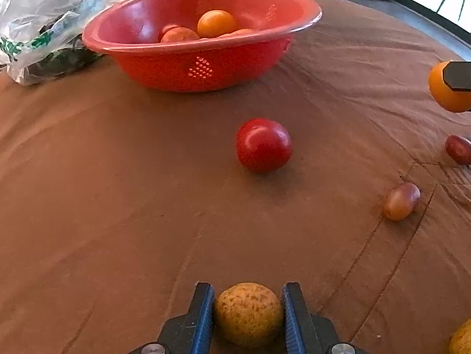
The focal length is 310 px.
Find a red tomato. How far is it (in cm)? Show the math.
Position in the image: (263, 144)
Endpoints: (236, 146), (291, 146)
Size in the image = 291 − 236 = 55 px
Real size ≈ 3.0 cm
Depth = focal length × real size ÷ size in the image = 310 × 3.0 ÷ 55 = 16.9 cm
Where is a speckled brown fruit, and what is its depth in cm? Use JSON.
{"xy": [248, 314], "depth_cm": 10.7}
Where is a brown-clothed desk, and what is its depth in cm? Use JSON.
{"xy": [57, 220], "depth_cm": 15.5}
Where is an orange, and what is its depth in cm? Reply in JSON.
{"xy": [445, 87], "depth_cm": 15.3}
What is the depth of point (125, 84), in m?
0.235
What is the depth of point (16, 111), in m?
0.226
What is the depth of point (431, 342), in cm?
11.4
